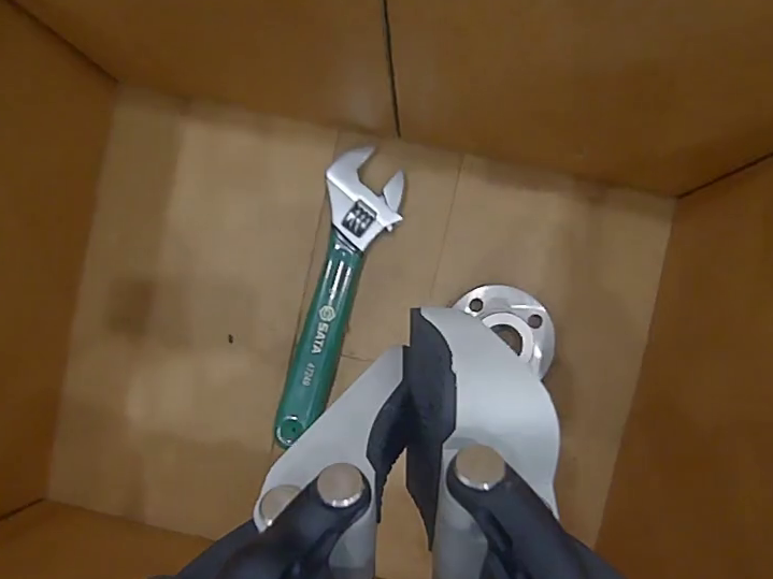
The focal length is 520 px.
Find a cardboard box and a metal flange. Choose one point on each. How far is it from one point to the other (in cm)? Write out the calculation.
Cardboard box: pixel (607, 16), depth ≈ 13.0 cm
Metal flange: pixel (500, 310), depth ≈ 25.6 cm
Offset in the image plane ≈ 6.9 cm
Depth offset = 25.6 − 13.0 = 12.6 cm
Total distance = √(offset in the image plane² + depth offset²) = √(6.9² + 12.6²) = 14.4 cm
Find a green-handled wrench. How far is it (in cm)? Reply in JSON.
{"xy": [338, 290], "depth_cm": 25.4}
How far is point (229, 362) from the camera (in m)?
0.268
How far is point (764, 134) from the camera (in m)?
0.169
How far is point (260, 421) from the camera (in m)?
0.270
